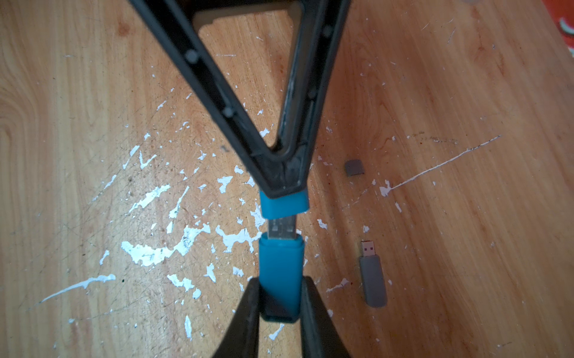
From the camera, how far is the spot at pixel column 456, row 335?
About 193 mm

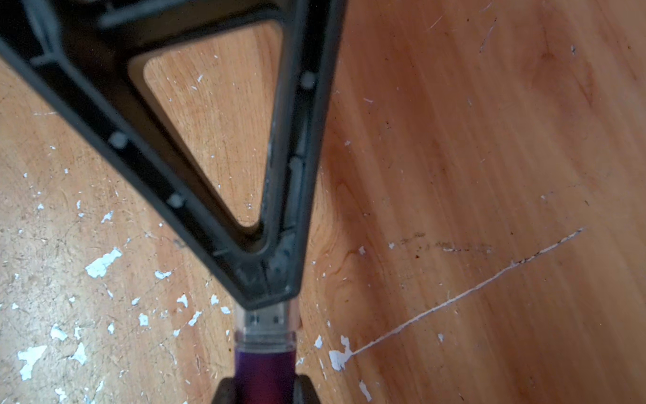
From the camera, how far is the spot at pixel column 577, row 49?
About 281 mm

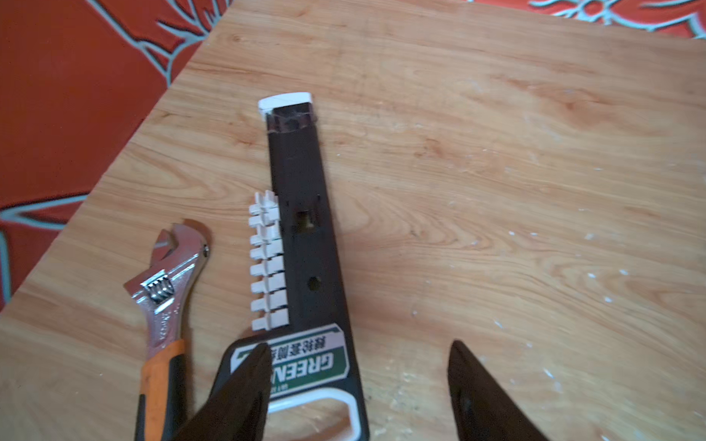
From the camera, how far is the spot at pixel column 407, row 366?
About 172 mm

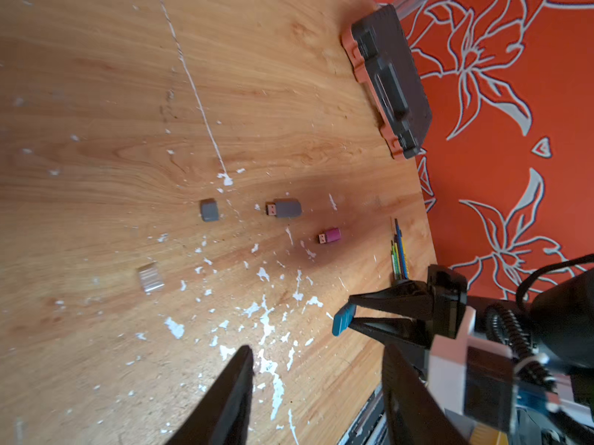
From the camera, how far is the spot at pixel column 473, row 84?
About 566 mm

